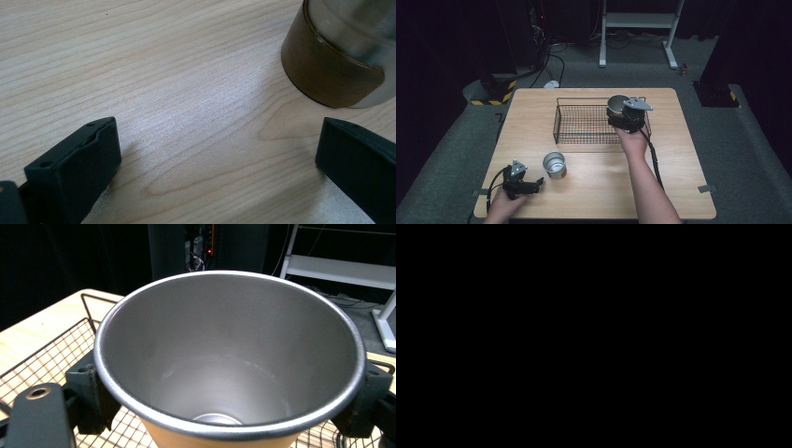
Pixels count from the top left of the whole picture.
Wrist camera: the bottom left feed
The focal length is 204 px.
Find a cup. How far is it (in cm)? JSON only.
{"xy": [229, 354], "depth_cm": 13.0}
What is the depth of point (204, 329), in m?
0.121
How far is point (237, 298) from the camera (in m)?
0.107
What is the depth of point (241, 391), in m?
0.135
